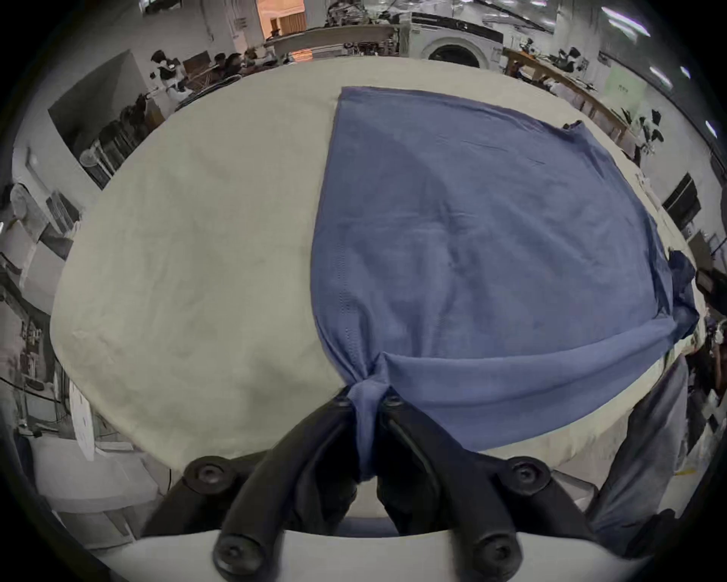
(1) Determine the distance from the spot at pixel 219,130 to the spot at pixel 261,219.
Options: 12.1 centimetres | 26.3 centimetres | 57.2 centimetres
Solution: 26.3 centimetres
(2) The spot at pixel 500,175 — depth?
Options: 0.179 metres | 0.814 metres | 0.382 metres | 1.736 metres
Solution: 0.179 metres
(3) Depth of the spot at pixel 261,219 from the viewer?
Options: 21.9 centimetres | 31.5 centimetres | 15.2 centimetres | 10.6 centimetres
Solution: 15.2 centimetres
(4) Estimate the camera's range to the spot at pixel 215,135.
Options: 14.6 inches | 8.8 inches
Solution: 8.8 inches
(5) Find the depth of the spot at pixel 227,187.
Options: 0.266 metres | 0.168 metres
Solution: 0.168 metres
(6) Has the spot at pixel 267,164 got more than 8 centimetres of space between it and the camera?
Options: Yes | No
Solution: Yes
